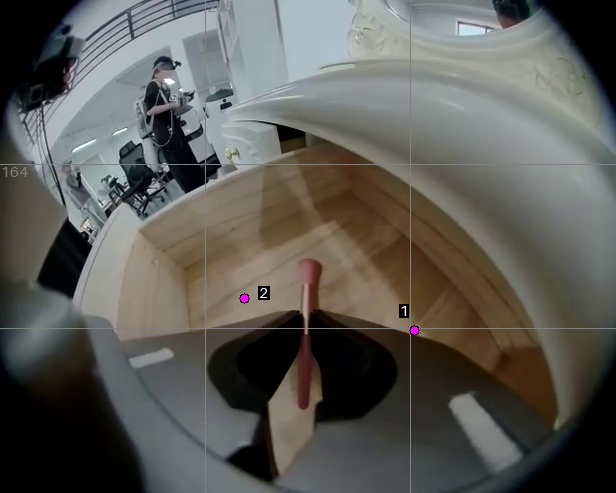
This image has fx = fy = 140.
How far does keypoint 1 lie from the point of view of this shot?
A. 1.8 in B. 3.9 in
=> B
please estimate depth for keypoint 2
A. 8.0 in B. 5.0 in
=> B
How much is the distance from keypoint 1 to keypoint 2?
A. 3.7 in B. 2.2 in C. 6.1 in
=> C
